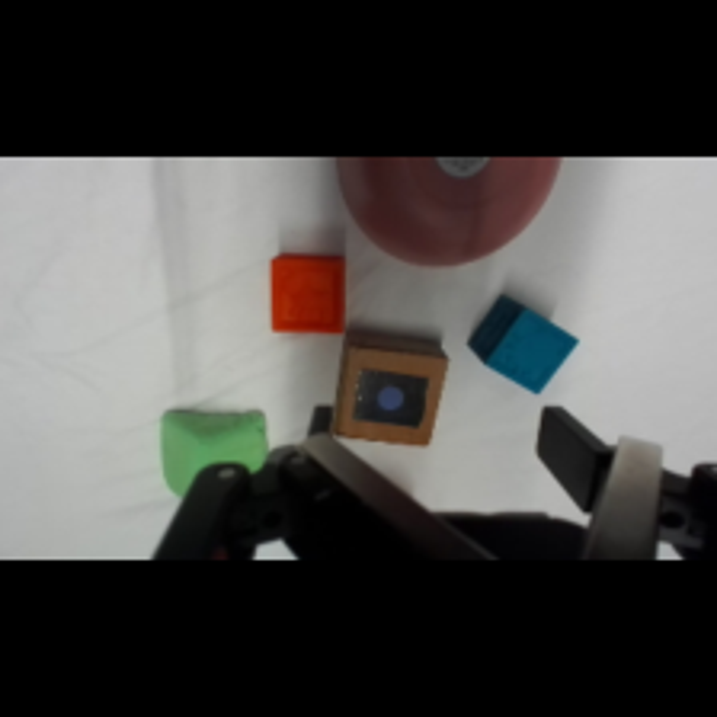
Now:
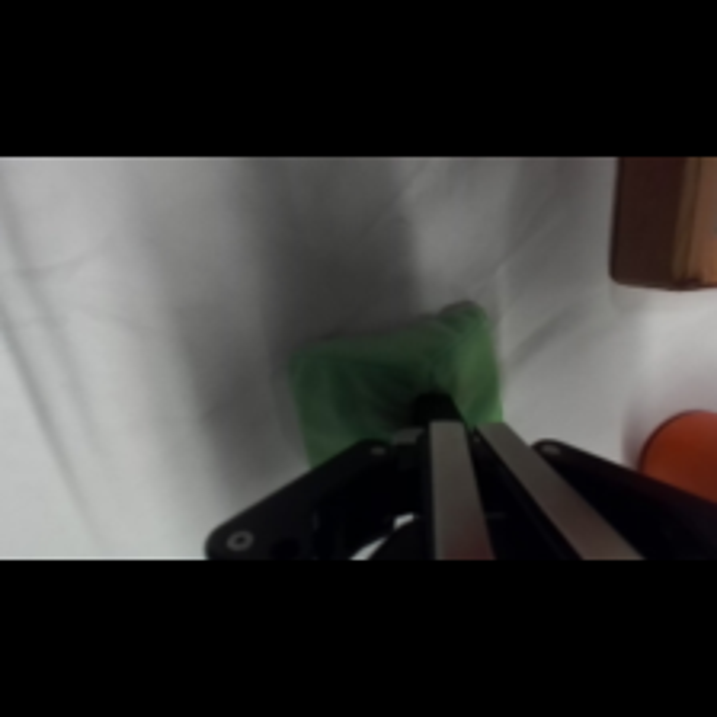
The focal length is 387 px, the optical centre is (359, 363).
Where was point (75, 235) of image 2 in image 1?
[73, 342]
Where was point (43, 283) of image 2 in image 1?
[54, 358]
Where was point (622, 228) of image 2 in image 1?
[337, 395]
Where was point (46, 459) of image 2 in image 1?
[38, 433]
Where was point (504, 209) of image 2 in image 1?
[281, 373]
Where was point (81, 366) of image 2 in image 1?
[64, 397]
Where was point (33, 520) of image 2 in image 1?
[26, 459]
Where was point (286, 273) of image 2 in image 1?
[169, 378]
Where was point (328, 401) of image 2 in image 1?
[171, 443]
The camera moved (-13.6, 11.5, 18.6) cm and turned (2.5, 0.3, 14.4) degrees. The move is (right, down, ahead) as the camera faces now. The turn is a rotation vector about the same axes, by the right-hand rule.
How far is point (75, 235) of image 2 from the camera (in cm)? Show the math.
Same point in image 1: (73, 342)
Lens distortion: small
Corrected for the turn = (73, 342) rotated by (-2.5, -0.3, -14.4) degrees = (75, 431)
Disparity in y = 431 - 235 = 196 px
Pixels from centre = 431 - 363 = 68 px
Depth = (focal length * move down - pixels from centre * move ahead) / disparity = (387 * 11.5 - 68 * 18.6) / 196 = (4450.5 - 1264.8) / 196 = 3185.7 / 196 = 16.3 cm
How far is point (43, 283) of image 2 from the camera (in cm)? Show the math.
Same point in image 1: (54, 358)
Lens distortion: small
Corrected for the turn = (54, 358) rotated by (-2.5, -0.3, -14.4) degrees = (60, 452)
Disparity in y = 452 - 283 = 169 px
Pixels from centre = 452 - 363 = 89 px
Depth = (focal length * move down - pixels from centre * move ahead) / disparity = (387 * 11.5 - 89 * 18.6) / 169 = (4450.5 - 1655.4) / 169 = 2795.1 / 169 = 16.5 cm
